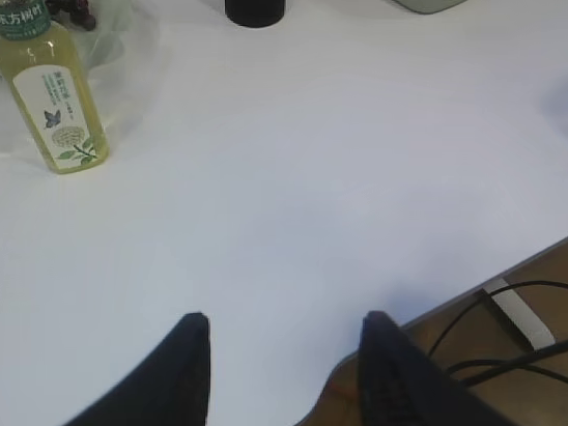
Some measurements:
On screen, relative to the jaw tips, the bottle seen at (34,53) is higher.
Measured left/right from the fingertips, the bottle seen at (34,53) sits 19.3 cm left.
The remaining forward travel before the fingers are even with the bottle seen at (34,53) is 31.7 cm.
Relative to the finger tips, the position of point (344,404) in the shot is lower.
